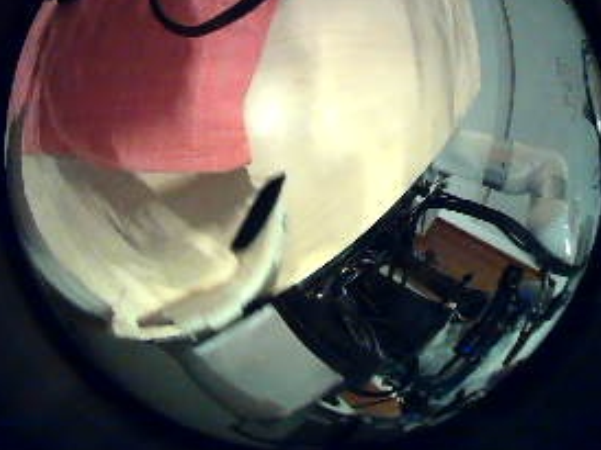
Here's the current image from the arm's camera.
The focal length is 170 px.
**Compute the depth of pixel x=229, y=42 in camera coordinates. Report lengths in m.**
About 0.034 m

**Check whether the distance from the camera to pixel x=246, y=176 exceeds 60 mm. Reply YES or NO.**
YES

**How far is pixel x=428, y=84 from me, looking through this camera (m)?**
About 0.099 m

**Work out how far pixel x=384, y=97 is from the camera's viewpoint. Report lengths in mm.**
About 85 mm

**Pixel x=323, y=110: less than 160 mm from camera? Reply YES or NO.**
YES

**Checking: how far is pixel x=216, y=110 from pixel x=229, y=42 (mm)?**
About 30 mm

